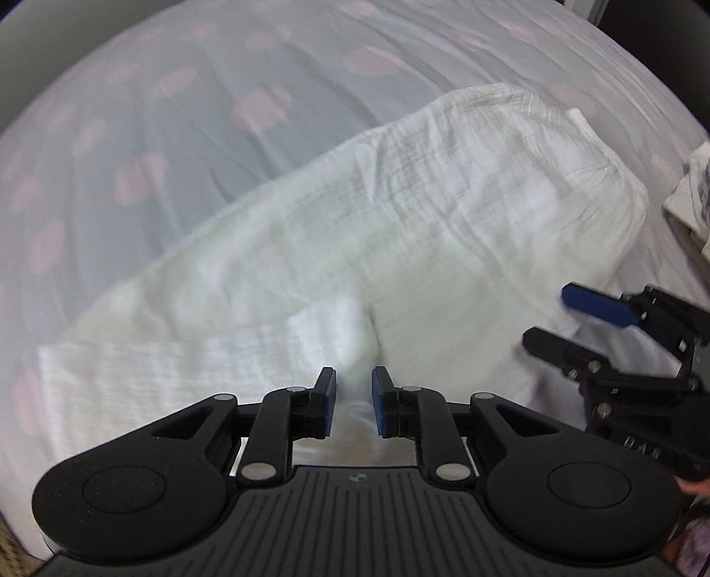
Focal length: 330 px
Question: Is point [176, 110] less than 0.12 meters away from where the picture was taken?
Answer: No.

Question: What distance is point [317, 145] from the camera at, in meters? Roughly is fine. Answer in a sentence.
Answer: Point [317, 145] has a depth from the camera of 0.25 meters.

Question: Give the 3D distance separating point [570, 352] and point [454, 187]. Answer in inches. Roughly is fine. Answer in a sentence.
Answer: Point [454, 187] lies at a distance from point [570, 352] of about 6 inches.

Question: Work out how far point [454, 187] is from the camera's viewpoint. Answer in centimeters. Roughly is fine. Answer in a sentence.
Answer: The camera is separated from point [454, 187] by 23 centimeters.

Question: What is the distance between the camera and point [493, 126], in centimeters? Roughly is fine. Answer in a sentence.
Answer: Along the camera's viewing axis, point [493, 126] is 25 centimeters out.

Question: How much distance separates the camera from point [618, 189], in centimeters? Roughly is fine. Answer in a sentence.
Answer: The z-distance from the camera to point [618, 189] is 23 centimeters.

